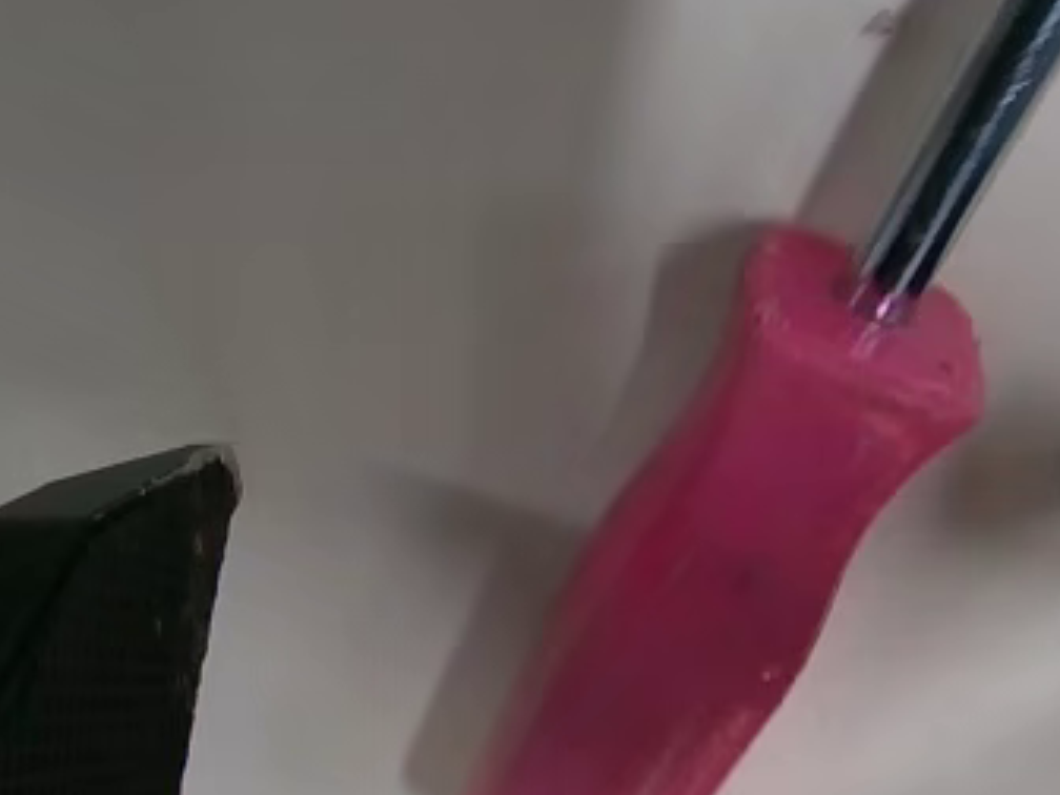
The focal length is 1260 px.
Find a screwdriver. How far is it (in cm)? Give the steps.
Pixel: (847, 376)
Edges: (764, 234), (976, 353)
Size in pixels = sqrt((976 - 764)^2 + (353 - 234)^2) = 243 px
Real size: about 1.7 cm
Depth = focal length * real size / size in pixels = 1260 * 1.7 / 243 = 8.8 cm
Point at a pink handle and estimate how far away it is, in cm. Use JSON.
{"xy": [692, 607], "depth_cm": 9.7}
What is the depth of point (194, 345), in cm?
11.0
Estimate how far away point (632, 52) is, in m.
0.088
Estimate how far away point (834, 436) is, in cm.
8.7
